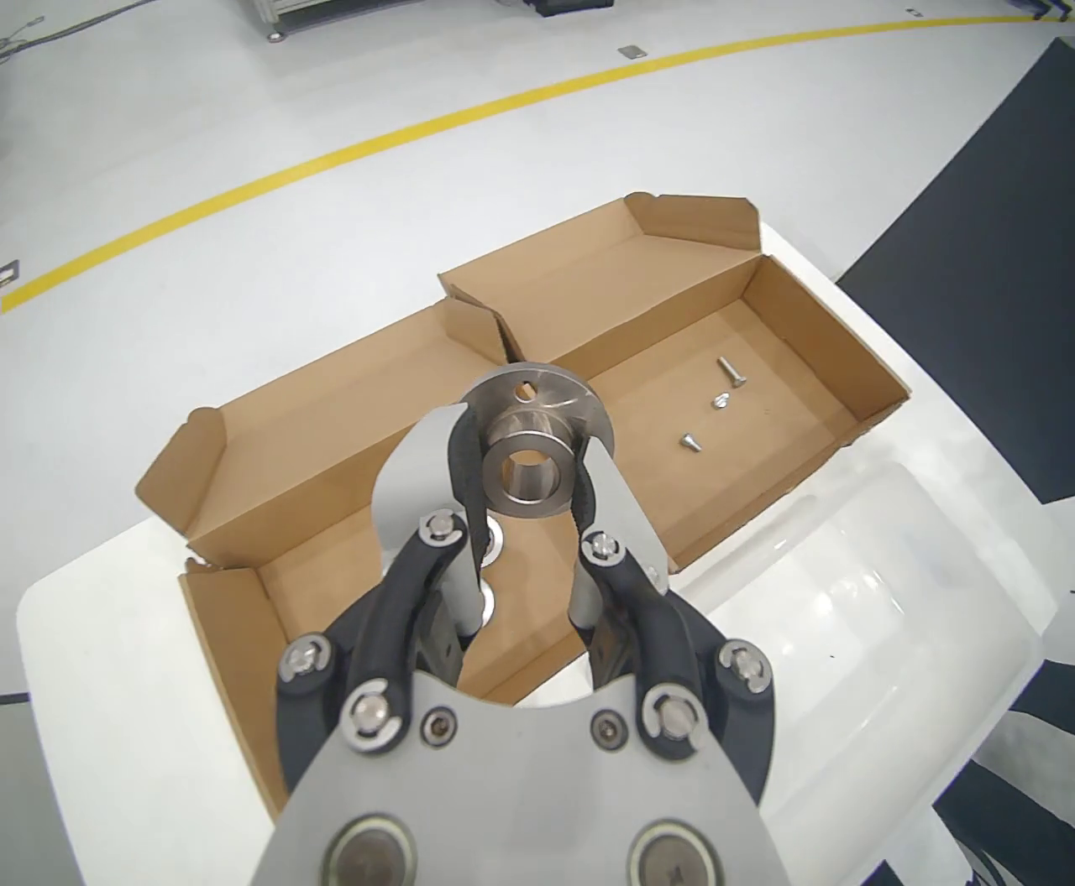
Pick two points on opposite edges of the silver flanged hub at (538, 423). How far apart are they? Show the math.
Physical span ≈ 5.4 cm
Edges: (524, 362), (560, 512)
Span in the image = √((560 - 524)² + (512 - 362)²) = 154 px
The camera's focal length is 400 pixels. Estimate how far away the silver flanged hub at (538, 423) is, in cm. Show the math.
Distance = focal length · physical span / span in the image = 400 · 5.4 / 154 = 14.0 cm
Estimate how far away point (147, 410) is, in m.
1.173
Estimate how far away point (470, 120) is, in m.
1.724
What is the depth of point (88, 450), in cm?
112.2
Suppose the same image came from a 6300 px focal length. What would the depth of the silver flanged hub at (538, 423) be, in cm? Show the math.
Distance = focal length · physical span / span in the image = 6300 · 5.4 / 154 = 220.9 cm
